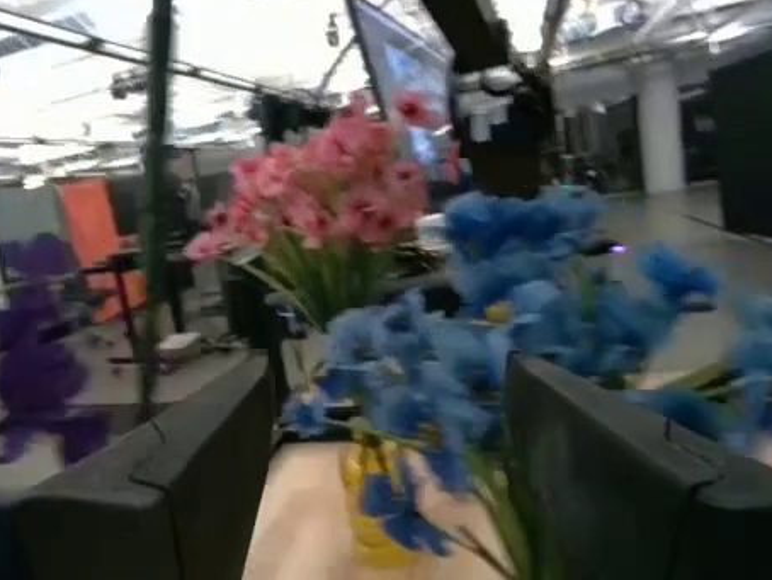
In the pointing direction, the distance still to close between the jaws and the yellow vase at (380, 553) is 11.2 in.
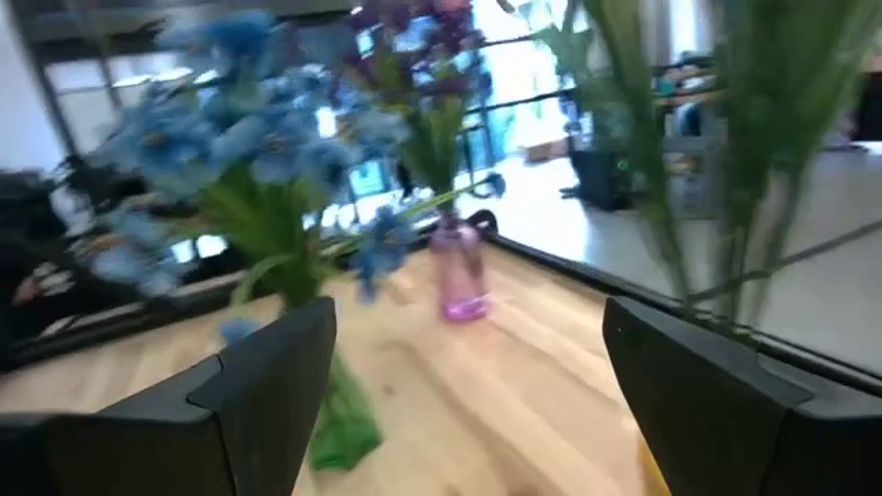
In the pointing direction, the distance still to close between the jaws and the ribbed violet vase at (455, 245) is 15.1 in.
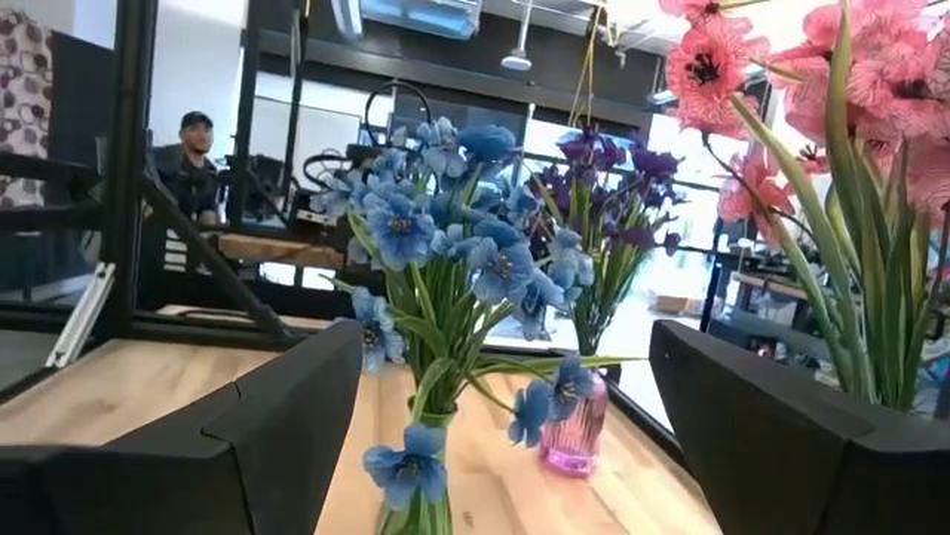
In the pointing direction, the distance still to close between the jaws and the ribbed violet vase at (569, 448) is 12.1 in.
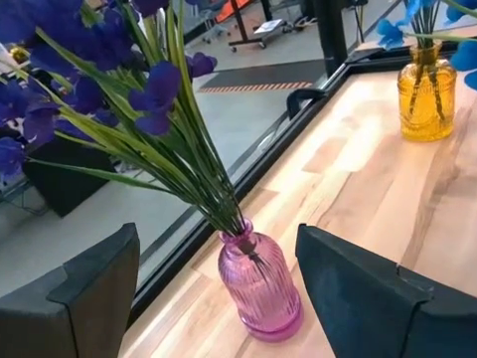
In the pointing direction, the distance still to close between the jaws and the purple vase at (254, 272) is 5.5 in.
